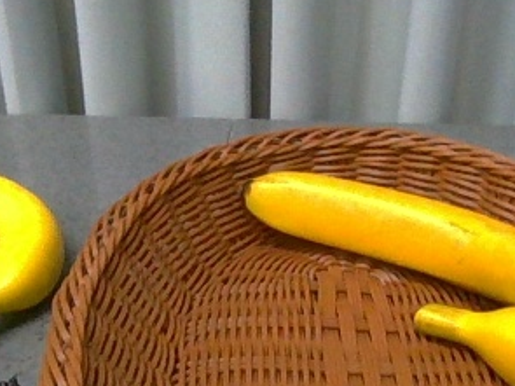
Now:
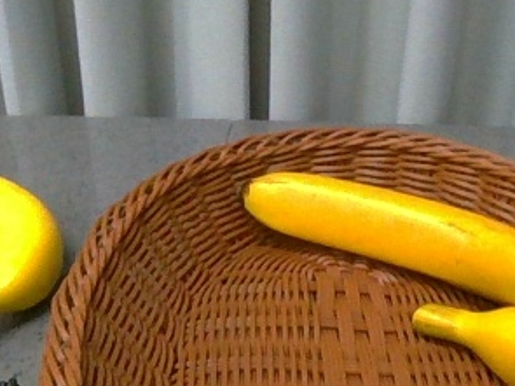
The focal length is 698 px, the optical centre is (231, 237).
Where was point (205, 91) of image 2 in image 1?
[205, 91]
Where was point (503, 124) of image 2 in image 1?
[505, 124]
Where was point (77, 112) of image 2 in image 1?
[78, 111]
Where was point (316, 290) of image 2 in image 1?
[318, 290]
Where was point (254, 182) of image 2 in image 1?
[255, 181]
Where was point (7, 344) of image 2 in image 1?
[8, 344]
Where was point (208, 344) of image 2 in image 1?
[209, 344]
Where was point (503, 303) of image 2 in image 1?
[505, 303]
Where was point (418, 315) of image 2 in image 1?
[420, 315]
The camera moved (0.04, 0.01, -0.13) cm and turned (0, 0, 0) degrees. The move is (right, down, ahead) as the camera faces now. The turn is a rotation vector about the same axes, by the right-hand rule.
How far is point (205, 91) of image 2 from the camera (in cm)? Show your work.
Match in image 1: (205, 91)
Lens distortion: small
Without the rotation = (205, 91) rotated by (0, 0, 0) degrees = (205, 91)
Disparity in x = 205 - 205 = 0 px, too small to triangulate
Depth ≈ 63.1 cm
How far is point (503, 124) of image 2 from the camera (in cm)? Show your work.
Match in image 1: (505, 124)
Lens distortion: small
Without the rotation = (505, 124) rotated by (0, 0, 0) degrees = (505, 124)
Disparity in x = 505 - 503 = 2 px, too small to triangulate
Depth ≈ 64.2 cm
